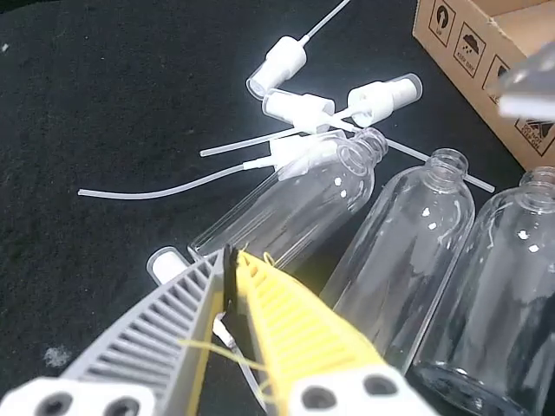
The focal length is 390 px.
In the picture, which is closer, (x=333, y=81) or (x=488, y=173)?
(x=488, y=173)

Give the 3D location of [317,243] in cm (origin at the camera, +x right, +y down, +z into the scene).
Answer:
(2.6, 2.2, 20.7)

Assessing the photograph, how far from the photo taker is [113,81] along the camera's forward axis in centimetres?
30.7

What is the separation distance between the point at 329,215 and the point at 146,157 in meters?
0.129

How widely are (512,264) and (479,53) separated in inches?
5.10

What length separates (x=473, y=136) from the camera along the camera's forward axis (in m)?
0.234

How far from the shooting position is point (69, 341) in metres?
0.195

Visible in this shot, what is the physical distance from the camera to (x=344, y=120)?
251 mm

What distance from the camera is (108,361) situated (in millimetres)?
83

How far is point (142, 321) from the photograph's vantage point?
94 millimetres

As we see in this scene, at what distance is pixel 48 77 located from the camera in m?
0.323

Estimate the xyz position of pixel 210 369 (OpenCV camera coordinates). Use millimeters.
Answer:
(-26, 76, 179)

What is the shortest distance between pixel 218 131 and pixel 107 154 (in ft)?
0.248

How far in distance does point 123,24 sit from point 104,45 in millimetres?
30

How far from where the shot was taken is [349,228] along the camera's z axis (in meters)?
0.210

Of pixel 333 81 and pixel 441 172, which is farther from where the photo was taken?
pixel 333 81

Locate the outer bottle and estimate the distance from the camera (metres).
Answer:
(494, 295), 0.156 metres

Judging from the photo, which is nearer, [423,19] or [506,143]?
[506,143]
